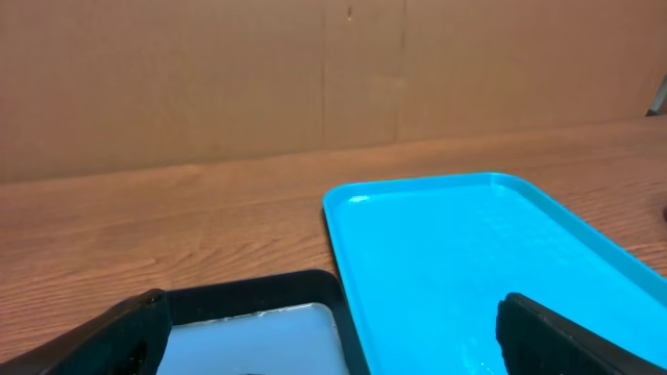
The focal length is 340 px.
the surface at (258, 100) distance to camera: 57.8 cm
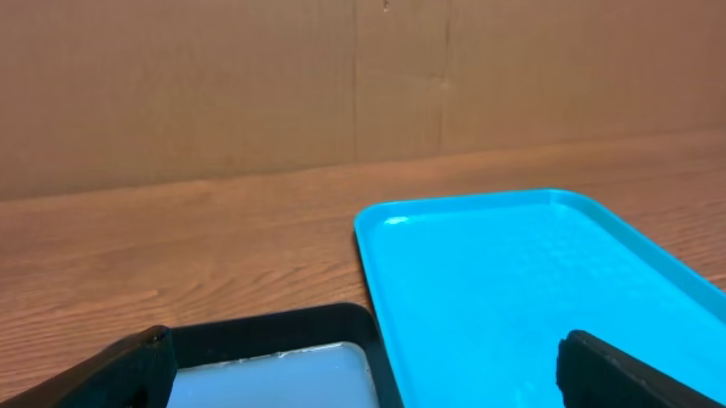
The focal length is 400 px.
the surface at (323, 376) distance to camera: 28.1 cm
